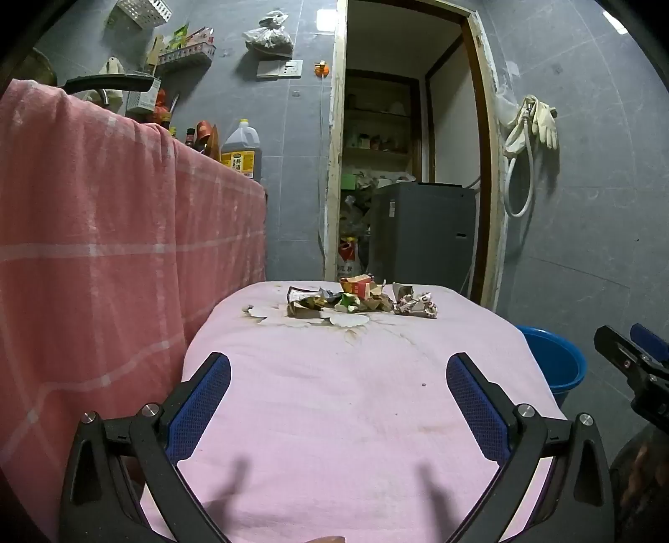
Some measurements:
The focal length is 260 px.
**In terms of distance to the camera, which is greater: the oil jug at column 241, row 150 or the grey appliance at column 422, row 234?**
The grey appliance

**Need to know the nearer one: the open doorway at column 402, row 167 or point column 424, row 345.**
Point column 424, row 345

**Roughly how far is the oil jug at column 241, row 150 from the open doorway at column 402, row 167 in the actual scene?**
68.1 inches

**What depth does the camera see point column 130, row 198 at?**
6.9 inches

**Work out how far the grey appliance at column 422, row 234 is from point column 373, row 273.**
20.0 inches

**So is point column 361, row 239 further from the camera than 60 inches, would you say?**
Yep

